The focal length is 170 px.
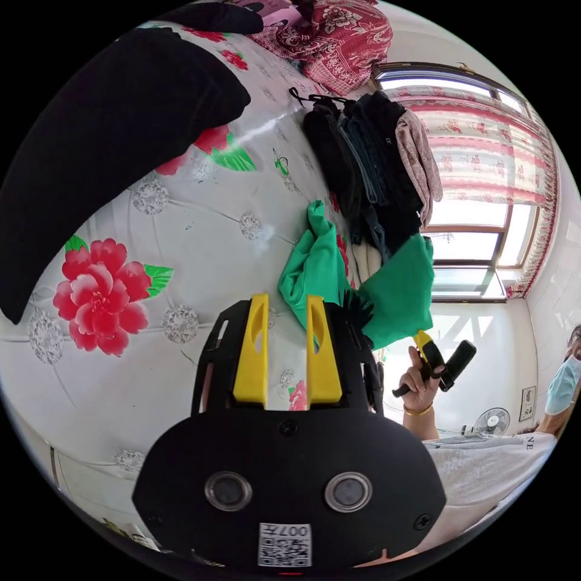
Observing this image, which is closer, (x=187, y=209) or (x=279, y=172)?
(x=187, y=209)

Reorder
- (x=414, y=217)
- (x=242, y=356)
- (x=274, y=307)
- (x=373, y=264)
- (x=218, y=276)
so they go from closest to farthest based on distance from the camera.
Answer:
(x=242, y=356) → (x=218, y=276) → (x=274, y=307) → (x=414, y=217) → (x=373, y=264)

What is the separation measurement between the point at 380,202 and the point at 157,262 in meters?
0.664

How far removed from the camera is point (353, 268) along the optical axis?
2.196ft

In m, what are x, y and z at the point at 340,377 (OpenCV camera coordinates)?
(0.021, 0.036, 0.068)

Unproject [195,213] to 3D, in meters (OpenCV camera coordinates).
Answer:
(-0.097, -0.082, 0.143)

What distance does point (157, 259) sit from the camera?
0.382 feet

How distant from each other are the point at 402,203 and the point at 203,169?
1.861 ft

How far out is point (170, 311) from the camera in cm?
12.7

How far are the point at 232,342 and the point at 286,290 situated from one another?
167mm

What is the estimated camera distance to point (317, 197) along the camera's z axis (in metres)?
0.387

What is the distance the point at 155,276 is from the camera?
0.381 ft

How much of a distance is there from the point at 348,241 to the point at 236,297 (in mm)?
554

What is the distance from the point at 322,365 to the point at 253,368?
0.031m

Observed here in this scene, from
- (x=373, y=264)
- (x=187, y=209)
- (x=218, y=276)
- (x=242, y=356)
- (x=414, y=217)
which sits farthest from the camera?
(x=373, y=264)

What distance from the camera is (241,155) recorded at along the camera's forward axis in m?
0.181

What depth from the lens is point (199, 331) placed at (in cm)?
15.1

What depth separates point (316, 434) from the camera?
43mm

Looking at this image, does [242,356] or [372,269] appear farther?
[372,269]

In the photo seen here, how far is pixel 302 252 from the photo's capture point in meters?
0.295

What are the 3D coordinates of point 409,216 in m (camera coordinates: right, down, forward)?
(0.402, -0.269, 0.464)

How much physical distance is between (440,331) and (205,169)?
111.30 inches
